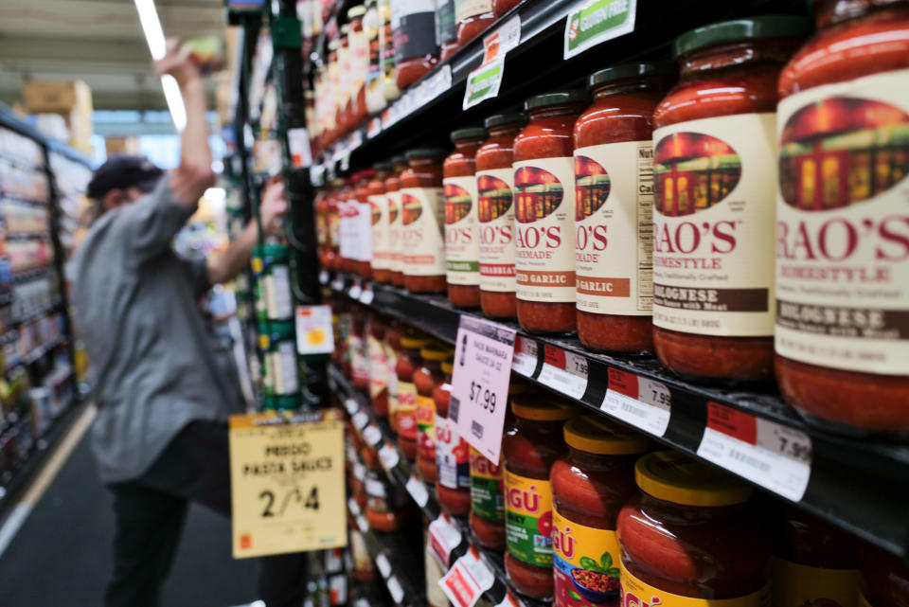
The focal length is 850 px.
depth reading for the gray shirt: 2.17 meters
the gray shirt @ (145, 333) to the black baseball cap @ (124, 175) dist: 0.52 meters
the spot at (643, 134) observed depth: 0.87 meters
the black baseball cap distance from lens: 2.40 meters
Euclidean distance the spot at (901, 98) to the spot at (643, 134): 0.29 meters
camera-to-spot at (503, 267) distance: 1.11 meters
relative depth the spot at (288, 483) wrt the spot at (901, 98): 1.31 meters
